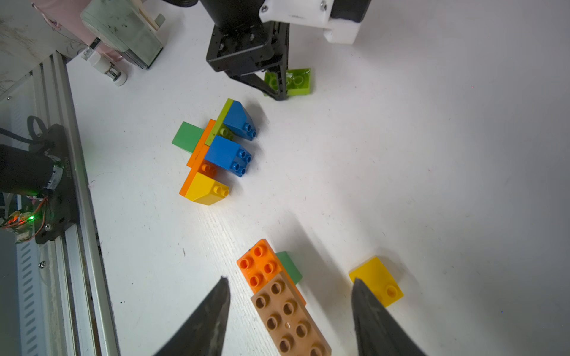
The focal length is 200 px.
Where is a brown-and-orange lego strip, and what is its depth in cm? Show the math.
Location: (288, 317)
Edge pixels: (260, 317), (301, 294)
Apparent size = √((301 − 260)² + (317 − 294)²) = 47 px
Physical size ≈ 3.7 cm
Depth = focal length × physical size / apparent size = 200 × 3.7 / 47 = 15.7 cm
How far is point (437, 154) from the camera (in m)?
0.212
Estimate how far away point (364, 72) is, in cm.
25.7
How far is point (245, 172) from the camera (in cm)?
26.0
